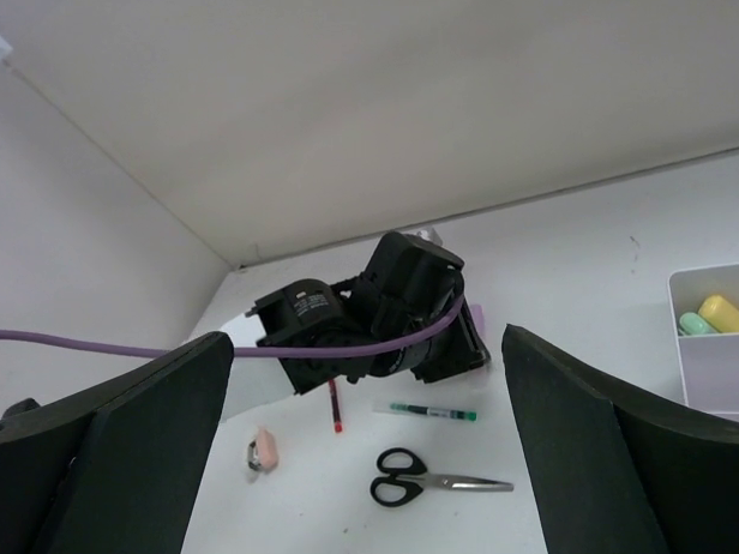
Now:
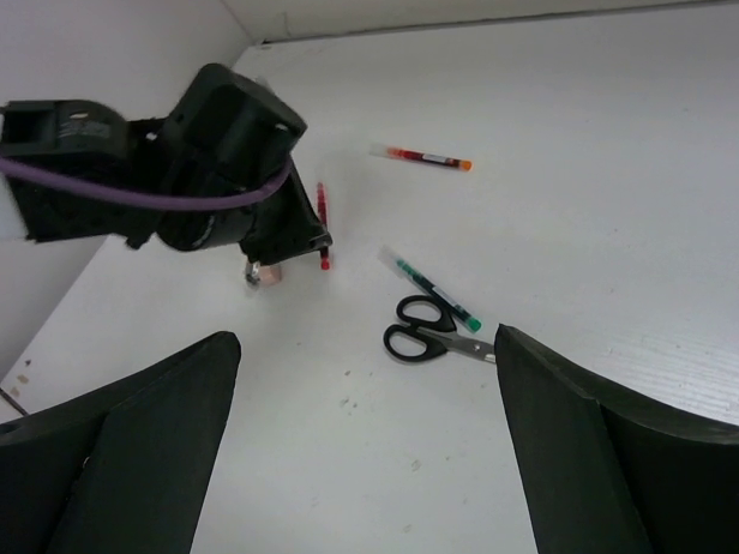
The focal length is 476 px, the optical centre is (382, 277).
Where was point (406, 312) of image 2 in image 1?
[385, 465]
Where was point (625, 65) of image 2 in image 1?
[509, 243]
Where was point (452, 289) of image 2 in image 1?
[418, 437]
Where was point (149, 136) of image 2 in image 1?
moved
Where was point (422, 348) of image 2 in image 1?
[403, 492]
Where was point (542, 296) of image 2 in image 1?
[486, 427]
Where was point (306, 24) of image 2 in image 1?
[273, 249]
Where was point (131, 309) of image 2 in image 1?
hidden
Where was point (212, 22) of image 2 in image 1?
[198, 259]
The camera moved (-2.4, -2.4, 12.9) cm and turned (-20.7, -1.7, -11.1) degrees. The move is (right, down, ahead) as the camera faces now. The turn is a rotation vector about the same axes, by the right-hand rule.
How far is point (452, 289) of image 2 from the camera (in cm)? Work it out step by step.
Match in image 1: (418, 437)
Lens distortion: small
Corrected for the turn = (418, 437) rotated by (20.7, 1.7, 11.1) degrees = (416, 266)
Parallax in x = 416 − 452 = -36 px
Pixels from centre = 416 − 382 = 34 px
Depth = (focal length × move right − pixels from centre × move ahead) / parallax = (476 × (-2.4) − 34 × 12.9) / (-36) = (-1142.4 − 438.6) / (-36) = -1581 / (-36) = 43.9 cm
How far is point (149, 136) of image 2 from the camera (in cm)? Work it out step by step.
Match in image 1: it moved, so can't triangulate
Depth ≈ 30.3 cm
